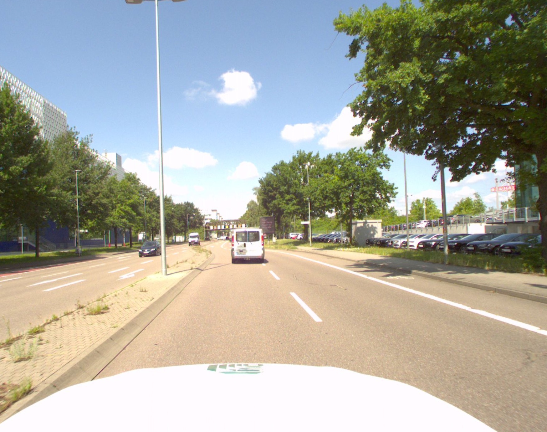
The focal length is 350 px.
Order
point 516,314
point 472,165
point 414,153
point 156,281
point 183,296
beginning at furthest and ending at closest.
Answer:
point 472,165 > point 414,153 > point 156,281 > point 183,296 > point 516,314

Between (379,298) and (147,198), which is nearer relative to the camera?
(379,298)

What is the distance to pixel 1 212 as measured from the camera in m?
28.4

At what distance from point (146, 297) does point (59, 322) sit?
2.46 metres

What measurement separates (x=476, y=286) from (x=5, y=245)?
202 ft

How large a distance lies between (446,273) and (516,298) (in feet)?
13.6

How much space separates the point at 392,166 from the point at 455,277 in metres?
19.7

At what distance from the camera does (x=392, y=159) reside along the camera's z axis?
3005cm

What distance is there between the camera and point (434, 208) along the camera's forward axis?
249 ft

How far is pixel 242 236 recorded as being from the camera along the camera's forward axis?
18.6 m

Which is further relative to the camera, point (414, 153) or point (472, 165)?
point (472, 165)

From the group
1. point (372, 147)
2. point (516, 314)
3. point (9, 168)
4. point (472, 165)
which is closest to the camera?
point (516, 314)

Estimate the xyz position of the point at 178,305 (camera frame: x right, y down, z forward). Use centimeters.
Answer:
(-218, 200, 751)

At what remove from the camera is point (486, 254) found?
17714 mm

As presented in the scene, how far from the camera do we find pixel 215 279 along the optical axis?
12.2 meters

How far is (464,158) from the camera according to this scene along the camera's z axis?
53.1ft

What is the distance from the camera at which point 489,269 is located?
13.5 m

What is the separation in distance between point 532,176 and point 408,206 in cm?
1292

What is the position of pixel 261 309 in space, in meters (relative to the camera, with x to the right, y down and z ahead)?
(-0.29, 1.92, 7.07)

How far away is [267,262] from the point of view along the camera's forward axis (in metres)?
20.0

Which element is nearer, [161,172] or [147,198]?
[161,172]

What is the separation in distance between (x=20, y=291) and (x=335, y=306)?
1106cm

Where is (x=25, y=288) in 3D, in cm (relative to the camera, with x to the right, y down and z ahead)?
(-966, 276, 1220)
